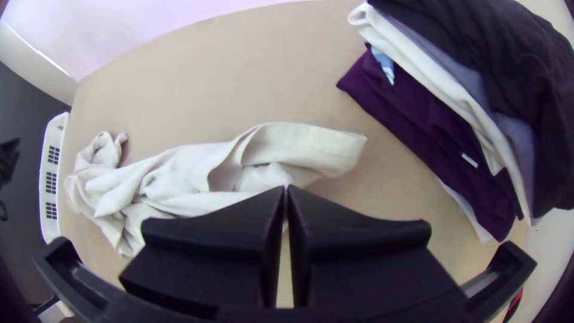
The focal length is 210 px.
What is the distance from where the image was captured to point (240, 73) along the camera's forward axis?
296 mm

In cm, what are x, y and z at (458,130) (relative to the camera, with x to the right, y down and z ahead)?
(17.2, -0.7, 15.3)

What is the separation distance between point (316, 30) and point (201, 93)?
8.21 inches

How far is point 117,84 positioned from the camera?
0.357 m

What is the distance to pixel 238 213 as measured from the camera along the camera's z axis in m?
0.060

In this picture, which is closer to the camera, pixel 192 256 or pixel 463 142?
pixel 192 256

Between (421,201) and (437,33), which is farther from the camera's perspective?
(421,201)

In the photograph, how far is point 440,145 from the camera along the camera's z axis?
187 millimetres

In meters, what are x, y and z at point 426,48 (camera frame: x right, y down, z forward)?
(0.122, -0.079, 0.138)

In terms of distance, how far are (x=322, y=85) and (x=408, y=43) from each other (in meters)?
0.136

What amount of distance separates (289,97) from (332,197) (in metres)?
0.140

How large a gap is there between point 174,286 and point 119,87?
51.5 cm

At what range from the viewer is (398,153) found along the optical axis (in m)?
0.229

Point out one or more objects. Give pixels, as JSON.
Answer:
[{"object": "t-shirt", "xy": [186, 174]}]

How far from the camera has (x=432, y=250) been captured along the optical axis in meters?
0.184

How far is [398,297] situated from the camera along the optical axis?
0.083ft

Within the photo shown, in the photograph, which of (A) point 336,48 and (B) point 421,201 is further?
(A) point 336,48

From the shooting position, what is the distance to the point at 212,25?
1.127ft
